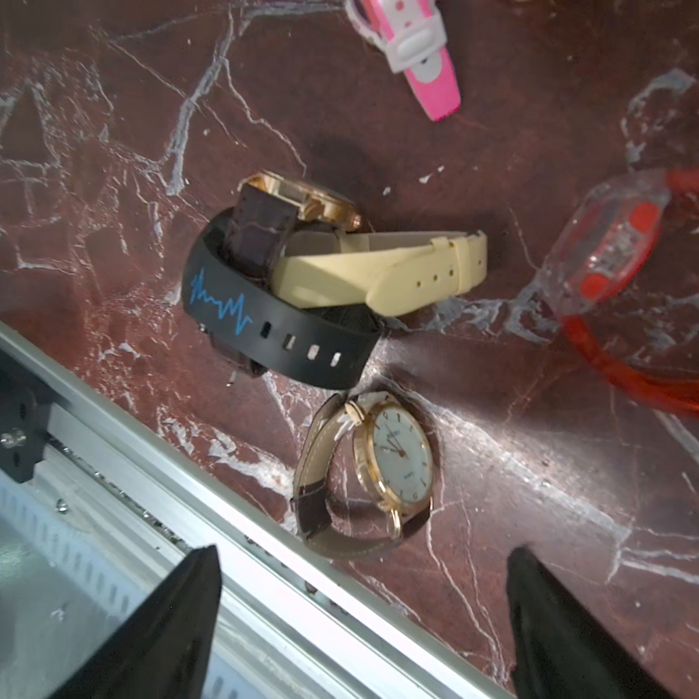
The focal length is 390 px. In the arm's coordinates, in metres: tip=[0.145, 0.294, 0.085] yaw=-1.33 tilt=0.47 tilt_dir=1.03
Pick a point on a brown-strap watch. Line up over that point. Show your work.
Brown-strap watch: at (394, 467)
Where the gripper would land: (405, 477)
Gap right in the image ≈ -0.005 m
Gap up in the image ≈ 0.002 m
Image right, in the arm's axes = (cos(yaw), sin(yaw)) = (cos(-1.33), sin(-1.33)) = (0.238, -0.971)
Image up, in the arm's axes = (-sin(yaw), cos(yaw)) = (0.971, 0.238)
Move = gap right × image right + gap up × image up = -0.005 × (0.238, -0.971) + 0.002 × (0.971, 0.238) = (0.001, 0.005) m
Target = tip + move = (0.145, 0.294) + (0.001, 0.005) = (0.146, 0.299) m
Distance to move = √(0.001² + 0.005²) = 0.005 m
Already lined up (within 0.02 m)? 0.005 < 0.02, so yes
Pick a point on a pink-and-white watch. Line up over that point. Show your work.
Pink-and-white watch: at (398, 25)
Where the gripper would land: (405, 477)
Gap right in the image ≈ -0.004 m
Gap up in the image ≈ 0.135 m
Image right, in the arm's axes = (cos(yaw), sin(yaw)) = (cos(-1.33), sin(-1.33)) = (0.238, -0.971)
Image up, in the arm's axes = (-sin(yaw), cos(yaw)) = (0.971, 0.238)
Move = gap right × image right + gap up × image up = -0.004 × (0.238, -0.971) + 0.135 × (0.971, 0.238) = (0.130, 0.036) m
Target = tip + move = (0.145, 0.294) + (0.130, 0.036) = (0.275, 0.330) m
Distance to move = √(0.130² + 0.036²) = 0.135 m
Already lined up (within 0.02 m)? 0.135 ≥ 0.02, so no
